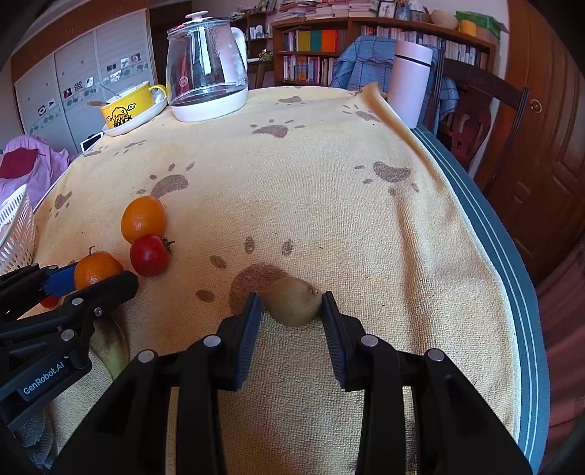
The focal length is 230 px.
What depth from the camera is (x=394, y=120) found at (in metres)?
0.289

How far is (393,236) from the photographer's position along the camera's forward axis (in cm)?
15.8

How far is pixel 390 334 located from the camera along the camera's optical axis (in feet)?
0.365

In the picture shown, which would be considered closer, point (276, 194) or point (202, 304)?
point (202, 304)

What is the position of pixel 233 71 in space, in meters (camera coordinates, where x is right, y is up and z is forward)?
(-0.095, 0.280, 0.285)

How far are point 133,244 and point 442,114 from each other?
42.27 inches

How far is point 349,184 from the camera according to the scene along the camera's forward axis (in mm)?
198

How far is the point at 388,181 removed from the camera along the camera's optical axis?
20.3cm

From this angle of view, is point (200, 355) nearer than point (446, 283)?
Yes

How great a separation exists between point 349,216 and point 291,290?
89 mm

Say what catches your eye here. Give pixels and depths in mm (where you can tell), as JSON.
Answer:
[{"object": "small red fruit", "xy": [49, 301]}, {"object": "kiwi", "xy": [293, 305], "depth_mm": 105}, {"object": "desk", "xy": [505, 278]}, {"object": "pale pink tumbler", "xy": [410, 80], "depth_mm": 255}, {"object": "spotted banana", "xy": [110, 347], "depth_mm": 86}]

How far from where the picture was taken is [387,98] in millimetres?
315

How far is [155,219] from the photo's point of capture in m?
0.144

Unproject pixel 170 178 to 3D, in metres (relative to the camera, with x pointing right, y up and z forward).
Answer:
(-0.130, 0.068, 0.213)

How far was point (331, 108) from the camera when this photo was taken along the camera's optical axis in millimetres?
314

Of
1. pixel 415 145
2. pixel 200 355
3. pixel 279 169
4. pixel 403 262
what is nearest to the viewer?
pixel 200 355

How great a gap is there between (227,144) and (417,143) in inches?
9.74

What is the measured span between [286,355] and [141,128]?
0.476m
